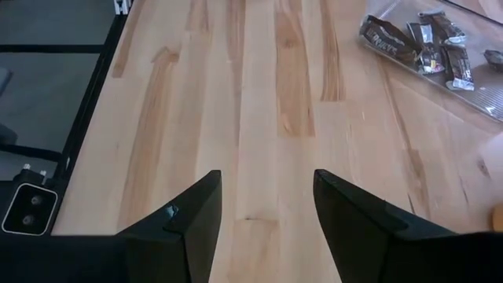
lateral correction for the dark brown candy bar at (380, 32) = right
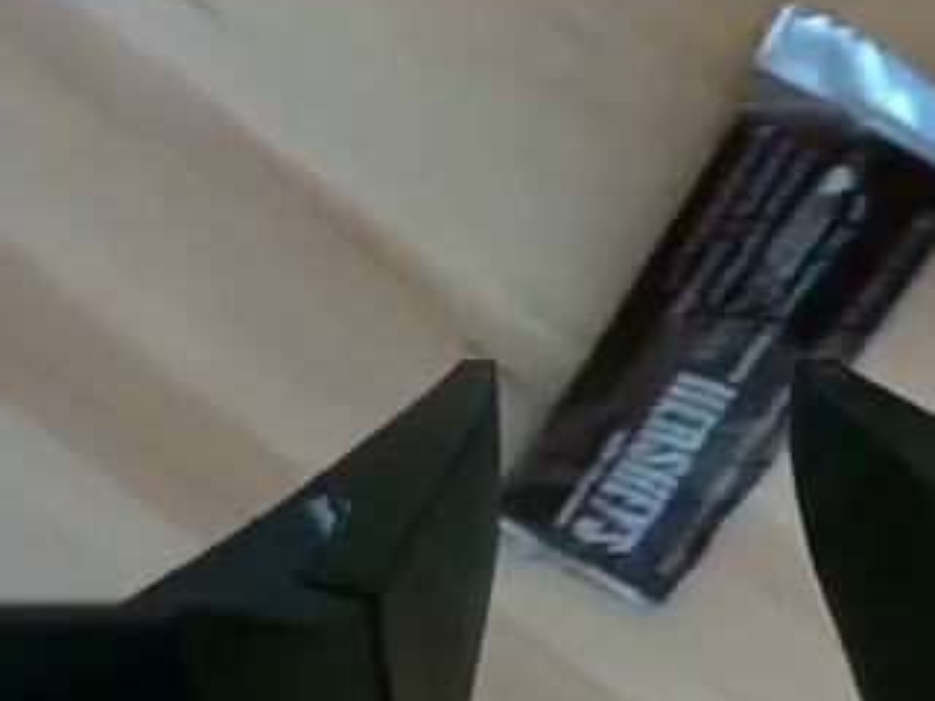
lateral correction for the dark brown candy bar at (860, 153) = right
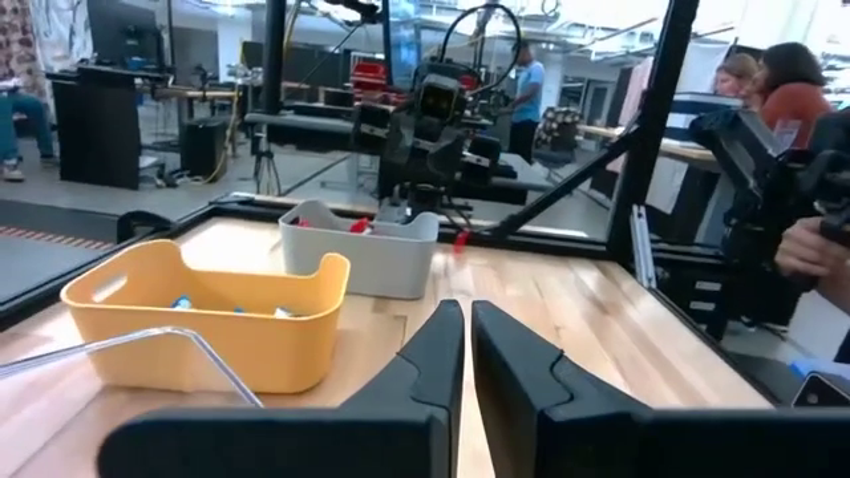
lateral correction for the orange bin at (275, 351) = left
